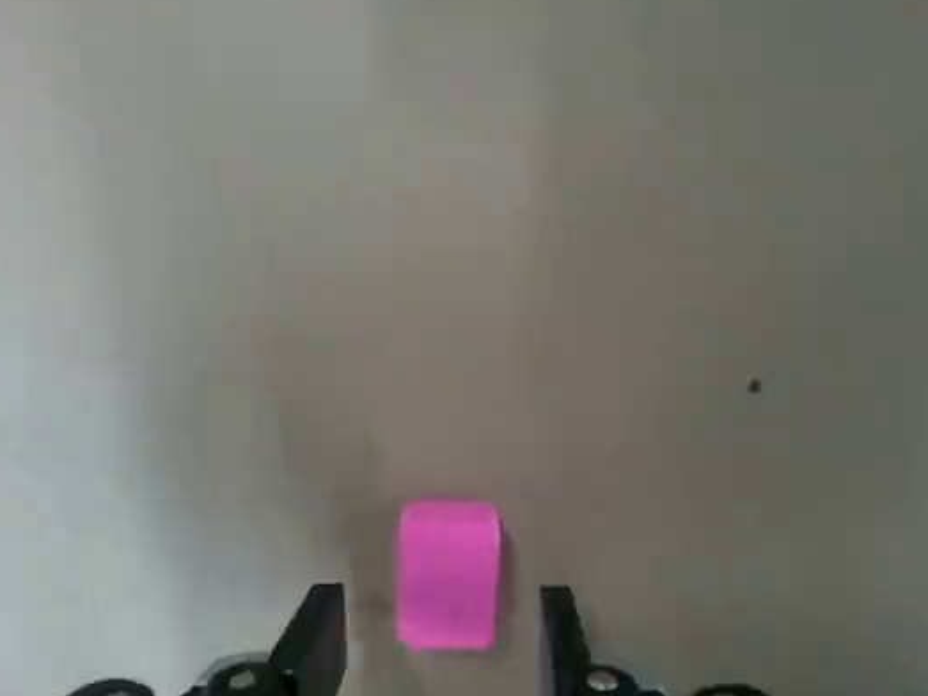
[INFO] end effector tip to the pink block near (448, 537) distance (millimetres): 18
